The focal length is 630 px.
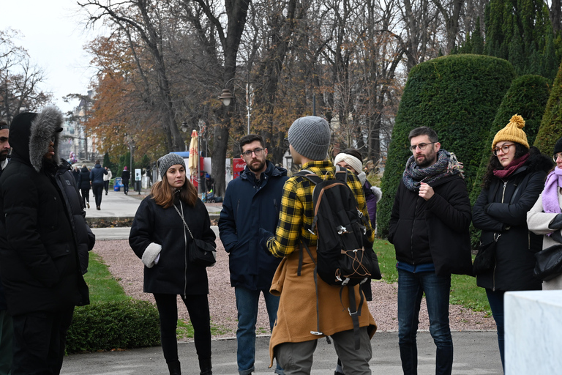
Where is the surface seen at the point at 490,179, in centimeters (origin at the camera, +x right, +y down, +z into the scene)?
(156, -6, 471)

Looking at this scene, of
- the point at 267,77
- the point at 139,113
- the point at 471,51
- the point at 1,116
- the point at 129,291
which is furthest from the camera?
the point at 1,116

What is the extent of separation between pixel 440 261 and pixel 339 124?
26.2 meters

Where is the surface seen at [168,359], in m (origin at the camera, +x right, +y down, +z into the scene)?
(-0.89, 1.36, 5.00)

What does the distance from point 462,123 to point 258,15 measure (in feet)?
63.1

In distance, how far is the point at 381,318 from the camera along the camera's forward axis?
7688 mm

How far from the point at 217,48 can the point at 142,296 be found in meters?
25.8

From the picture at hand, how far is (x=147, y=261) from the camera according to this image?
4.88 metres

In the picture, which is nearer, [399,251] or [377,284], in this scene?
[399,251]

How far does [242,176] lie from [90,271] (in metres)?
6.96

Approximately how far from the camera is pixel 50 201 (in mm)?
3973

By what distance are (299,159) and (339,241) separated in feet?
1.96

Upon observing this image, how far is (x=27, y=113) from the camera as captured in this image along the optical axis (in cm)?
412

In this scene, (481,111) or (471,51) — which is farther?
(471,51)

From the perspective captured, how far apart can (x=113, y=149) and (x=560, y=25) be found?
4758 centimetres

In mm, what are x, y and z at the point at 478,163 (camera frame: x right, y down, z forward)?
(3846, -464, 12320)

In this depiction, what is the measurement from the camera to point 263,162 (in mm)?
5113

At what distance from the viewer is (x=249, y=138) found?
5.15 meters

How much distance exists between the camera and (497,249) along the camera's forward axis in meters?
4.50

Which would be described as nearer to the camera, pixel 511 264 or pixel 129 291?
pixel 511 264

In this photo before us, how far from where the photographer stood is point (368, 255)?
3727 mm

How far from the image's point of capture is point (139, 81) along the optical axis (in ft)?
133

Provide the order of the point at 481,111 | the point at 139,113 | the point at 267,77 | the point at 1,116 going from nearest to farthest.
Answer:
the point at 481,111, the point at 267,77, the point at 139,113, the point at 1,116
